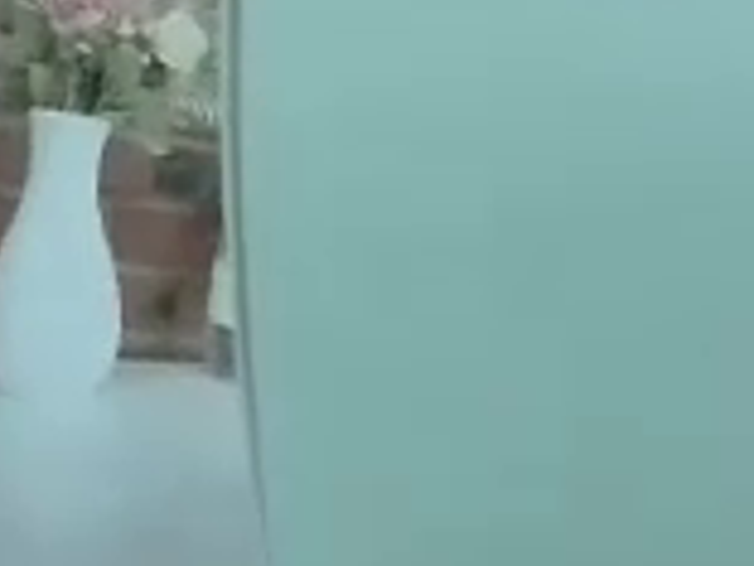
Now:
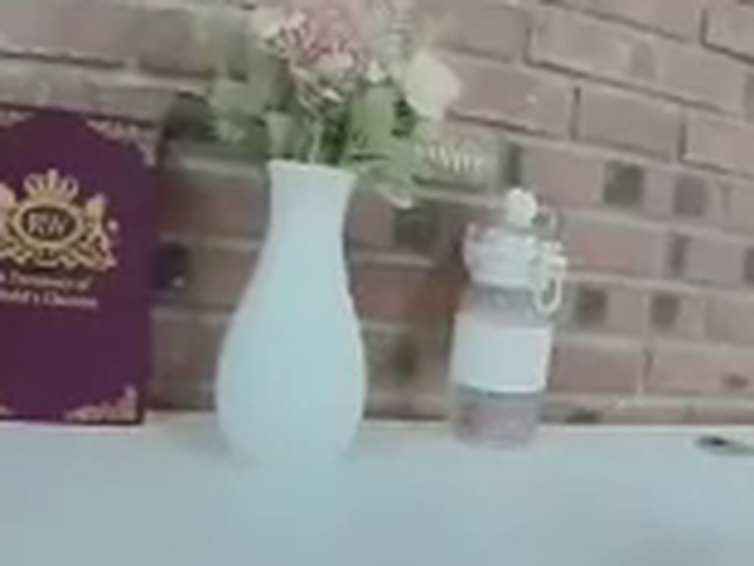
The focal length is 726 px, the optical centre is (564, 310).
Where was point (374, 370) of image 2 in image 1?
[131, 312]
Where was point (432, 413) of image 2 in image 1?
[191, 353]
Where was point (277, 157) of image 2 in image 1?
[38, 106]
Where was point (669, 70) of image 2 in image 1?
hidden
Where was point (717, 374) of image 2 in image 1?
hidden
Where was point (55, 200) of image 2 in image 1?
out of view
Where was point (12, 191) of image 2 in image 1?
out of view
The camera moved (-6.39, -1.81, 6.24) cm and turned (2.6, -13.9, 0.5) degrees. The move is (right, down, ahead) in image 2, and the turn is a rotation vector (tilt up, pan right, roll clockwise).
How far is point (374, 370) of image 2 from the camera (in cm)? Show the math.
Same point in image 1: (131, 312)
Lens distortion: too large to triangulate
Depth by eye ≈ 60.9 cm
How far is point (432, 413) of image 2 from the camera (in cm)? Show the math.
Same point in image 1: (191, 353)
Lens distortion: too large to triangulate
Depth by eye ≈ 63.7 cm
